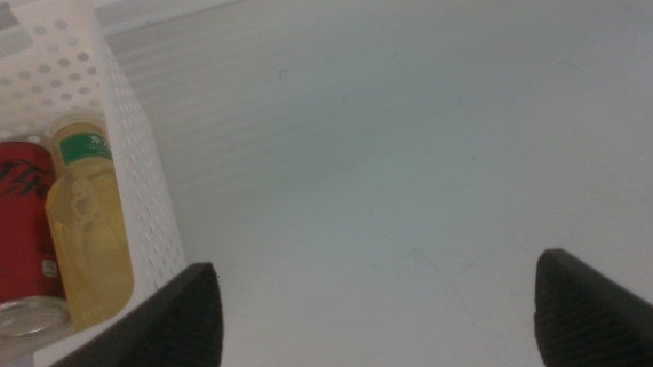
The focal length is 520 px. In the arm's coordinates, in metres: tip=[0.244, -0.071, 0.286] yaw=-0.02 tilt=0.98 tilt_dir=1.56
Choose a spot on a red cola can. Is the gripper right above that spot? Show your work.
Red cola can: at (23, 224)
Going straight down, the gripper lands: below the picture
Offset right in the picture ≈ -0.234 m
Offset up in the picture ≈ 0.123 m
Picture right, in the arm's axes = (cos(yaw), sin(yaw)) = (cos(-0.02), sin(-0.02)) = (1.000, -0.020)
Picture up, in the arm's axes = (-sin(yaw), cos(yaw)) = (0.020, 1.000)
Move = offset right · picture right + offset up · picture up = -0.234 · (1.000, -0.020) + 0.123 · (0.020, 1.000) = (-0.232, 0.128) m
Target = tip + move = (0.244, -0.071) + (-0.232, 0.128) = (0.012, 0.057) m
Length of the move = √((-0.232)² + 0.128²) = 0.265 m
Lined up (within 0.02 m)? 0.265 ≥ 0.02, so no
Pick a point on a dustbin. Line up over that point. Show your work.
Dustbin: at (124, 137)
Going straight down, the gripper lands: below the picture
Offset right in the picture ≈ -0.156 m
Offset up in the picture ≈ 0.156 m
Picture right, in the arm's axes = (cos(yaw), sin(yaw)) = (cos(-0.02), sin(-0.02)) = (1.000, -0.020)
Picture up, in the arm's axes = (-sin(yaw), cos(yaw)) = (0.020, 1.000)
Move = offset right · picture right + offset up · picture up = -0.156 · (1.000, -0.020) + 0.156 · (0.020, 1.000) = (-0.153, 0.159) m
Target = tip + move = (0.244, -0.071) + (-0.153, 0.159) = (0.091, 0.088) m
Length of the move = √((-0.153)² + 0.159²) = 0.221 m
Already lined up (within 0.02 m)? 0.221 ≥ 0.02, so no
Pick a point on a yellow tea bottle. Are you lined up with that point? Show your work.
Yellow tea bottle: at (87, 230)
Going straight down, the gripper lands: below the picture
Offset right in the picture ≈ -0.189 m
Offset up in the picture ≈ 0.118 m
Picture right, in the arm's axes = (cos(yaw), sin(yaw)) = (cos(-0.02), sin(-0.02)) = (1.000, -0.020)
Picture up, in the arm's axes = (-sin(yaw), cos(yaw)) = (0.020, 1.000)
Move = offset right · picture right + offset up · picture up = -0.189 · (1.000, -0.020) + 0.118 · (0.020, 1.000) = (-0.187, 0.122) m
Target = tip + move = (0.244, -0.071) + (-0.187, 0.122) = (0.057, 0.051) m
Length of the move = √((-0.187)² + 0.122²) = 0.223 m
Lined up (within 0.02 m)? 0.223 ≥ 0.02, so no
